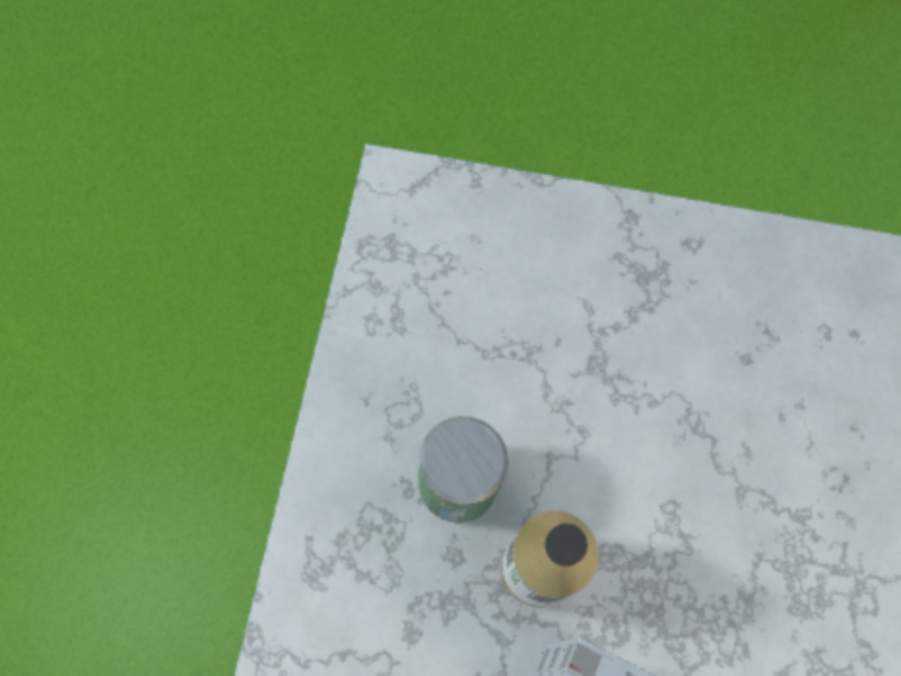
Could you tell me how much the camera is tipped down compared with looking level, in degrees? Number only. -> 70
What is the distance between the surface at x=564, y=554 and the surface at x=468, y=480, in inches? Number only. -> 4
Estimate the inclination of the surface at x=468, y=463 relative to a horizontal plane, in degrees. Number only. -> 0
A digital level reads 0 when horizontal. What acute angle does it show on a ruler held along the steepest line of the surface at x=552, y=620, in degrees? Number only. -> 0
